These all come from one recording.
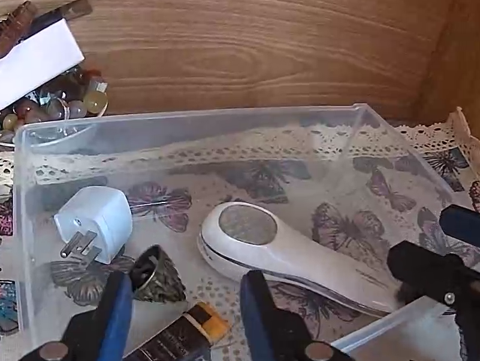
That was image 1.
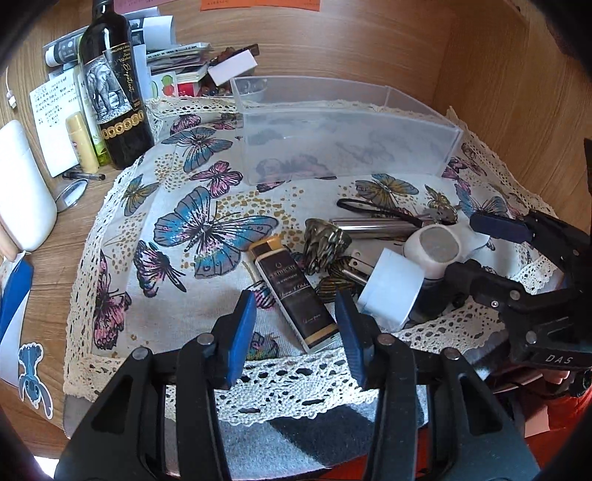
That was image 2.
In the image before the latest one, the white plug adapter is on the left.
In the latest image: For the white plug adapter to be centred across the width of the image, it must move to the left.
